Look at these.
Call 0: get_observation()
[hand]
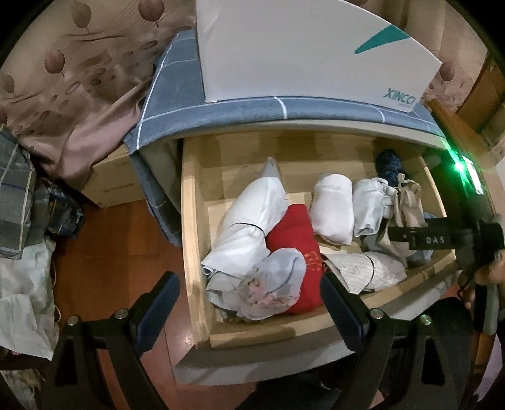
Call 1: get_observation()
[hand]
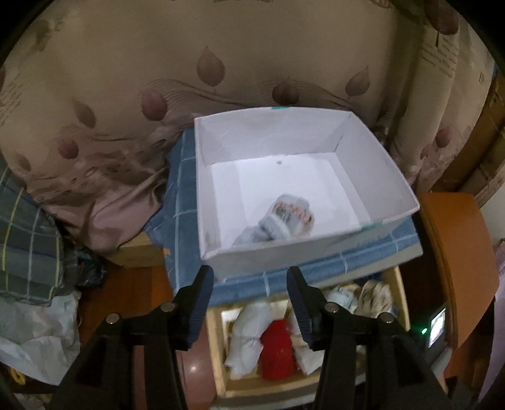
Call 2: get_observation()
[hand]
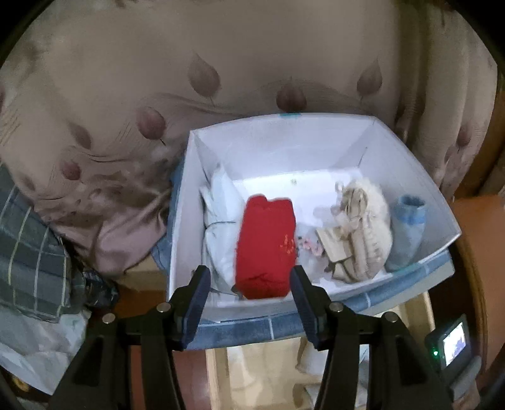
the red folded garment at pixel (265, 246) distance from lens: 189 millimetres.
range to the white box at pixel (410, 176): 196 millimetres.
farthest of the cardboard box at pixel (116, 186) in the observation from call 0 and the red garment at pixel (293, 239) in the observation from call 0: The cardboard box.
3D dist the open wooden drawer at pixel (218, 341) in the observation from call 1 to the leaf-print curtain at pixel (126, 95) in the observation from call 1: 498 millimetres.
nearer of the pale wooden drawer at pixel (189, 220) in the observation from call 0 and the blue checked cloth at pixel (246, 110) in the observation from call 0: The blue checked cloth.
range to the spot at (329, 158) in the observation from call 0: 317 millimetres.
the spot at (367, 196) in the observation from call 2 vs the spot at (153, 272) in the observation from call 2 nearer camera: The spot at (367, 196) in the observation from call 2.
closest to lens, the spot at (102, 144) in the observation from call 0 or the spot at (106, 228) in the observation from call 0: The spot at (102, 144) in the observation from call 0.
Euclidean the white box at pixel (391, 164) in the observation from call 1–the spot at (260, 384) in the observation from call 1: 447 millimetres.
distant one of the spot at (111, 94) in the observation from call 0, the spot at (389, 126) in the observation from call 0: The spot at (111, 94) in the observation from call 0.
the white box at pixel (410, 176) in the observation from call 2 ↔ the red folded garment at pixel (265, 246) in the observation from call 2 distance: 224 millimetres.
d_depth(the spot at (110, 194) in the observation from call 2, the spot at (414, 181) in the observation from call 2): 277 millimetres.
